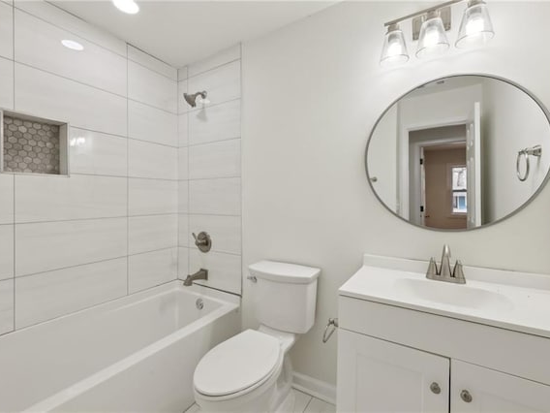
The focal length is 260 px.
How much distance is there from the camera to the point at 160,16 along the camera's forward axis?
5.41ft

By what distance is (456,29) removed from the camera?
1238 millimetres

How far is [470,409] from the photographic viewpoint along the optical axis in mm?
854

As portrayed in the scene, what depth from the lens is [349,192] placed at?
4.95ft

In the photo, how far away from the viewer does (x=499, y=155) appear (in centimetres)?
118

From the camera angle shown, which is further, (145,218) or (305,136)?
(145,218)

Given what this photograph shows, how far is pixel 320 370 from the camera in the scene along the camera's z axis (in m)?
1.61

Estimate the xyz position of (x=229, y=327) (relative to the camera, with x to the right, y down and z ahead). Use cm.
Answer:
(-32, 83, 183)

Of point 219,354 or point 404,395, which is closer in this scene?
point 404,395

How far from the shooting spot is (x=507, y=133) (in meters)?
1.17

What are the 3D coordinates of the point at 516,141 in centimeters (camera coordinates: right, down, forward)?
(107, -29, 115)

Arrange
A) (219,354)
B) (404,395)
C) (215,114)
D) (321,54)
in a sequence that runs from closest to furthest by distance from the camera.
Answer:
(404,395) < (219,354) < (321,54) < (215,114)

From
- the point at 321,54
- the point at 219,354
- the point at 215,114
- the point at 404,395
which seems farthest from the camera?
the point at 215,114

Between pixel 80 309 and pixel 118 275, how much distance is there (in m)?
0.28

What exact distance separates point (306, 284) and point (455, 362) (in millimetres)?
751

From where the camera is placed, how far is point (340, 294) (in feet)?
3.53

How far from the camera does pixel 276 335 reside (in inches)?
61.0

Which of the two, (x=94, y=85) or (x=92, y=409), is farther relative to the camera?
(x=94, y=85)

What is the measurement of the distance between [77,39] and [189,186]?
3.76ft

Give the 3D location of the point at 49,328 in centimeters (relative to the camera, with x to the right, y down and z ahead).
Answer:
(-128, 69, 153)

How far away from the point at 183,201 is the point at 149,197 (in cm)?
27

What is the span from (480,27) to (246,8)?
1.21 meters

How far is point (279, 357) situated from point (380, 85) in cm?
150
